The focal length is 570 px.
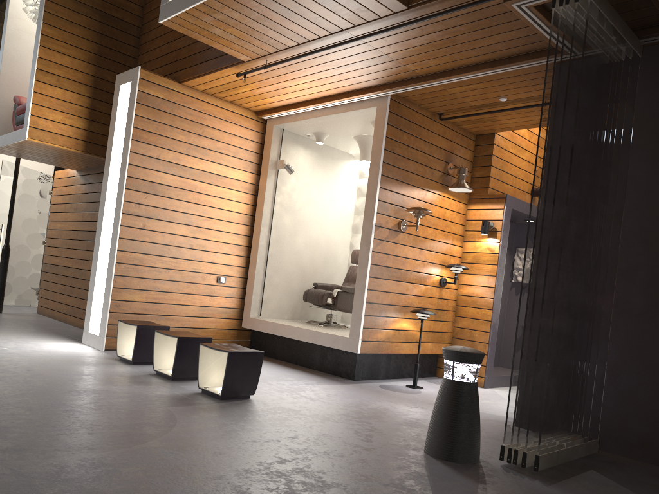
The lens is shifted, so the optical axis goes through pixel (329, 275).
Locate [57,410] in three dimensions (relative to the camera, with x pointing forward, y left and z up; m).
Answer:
(3.56, 1.70, -0.85)

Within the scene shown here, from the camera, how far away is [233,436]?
3.46 metres

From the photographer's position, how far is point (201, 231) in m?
6.81

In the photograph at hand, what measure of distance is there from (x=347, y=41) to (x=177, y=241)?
3.10 metres

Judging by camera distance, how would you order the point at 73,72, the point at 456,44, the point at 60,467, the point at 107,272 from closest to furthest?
1. the point at 60,467
2. the point at 456,44
3. the point at 107,272
4. the point at 73,72

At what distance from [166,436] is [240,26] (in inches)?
134

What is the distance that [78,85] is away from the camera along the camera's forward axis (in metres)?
6.84

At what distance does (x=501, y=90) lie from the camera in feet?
18.1

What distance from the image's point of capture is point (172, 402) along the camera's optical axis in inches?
163

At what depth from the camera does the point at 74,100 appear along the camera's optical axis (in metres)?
6.82

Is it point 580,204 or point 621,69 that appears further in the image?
point 621,69

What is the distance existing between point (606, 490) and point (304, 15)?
3923 mm

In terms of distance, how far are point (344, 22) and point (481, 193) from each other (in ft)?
10.5

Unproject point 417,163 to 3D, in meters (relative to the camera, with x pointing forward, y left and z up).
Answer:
(6.34, -0.98, 1.24)

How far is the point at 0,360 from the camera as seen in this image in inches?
194

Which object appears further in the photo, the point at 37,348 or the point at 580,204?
the point at 37,348

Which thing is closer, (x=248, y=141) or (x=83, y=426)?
(x=83, y=426)

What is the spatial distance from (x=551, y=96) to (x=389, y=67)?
2096mm

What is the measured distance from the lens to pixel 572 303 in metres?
3.59

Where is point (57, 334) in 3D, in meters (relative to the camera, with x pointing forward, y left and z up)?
(6.89, 3.29, -0.72)

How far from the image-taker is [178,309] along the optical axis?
667 cm

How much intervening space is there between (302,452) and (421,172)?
3969 millimetres

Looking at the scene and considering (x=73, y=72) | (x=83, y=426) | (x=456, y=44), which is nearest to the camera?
(x=83, y=426)
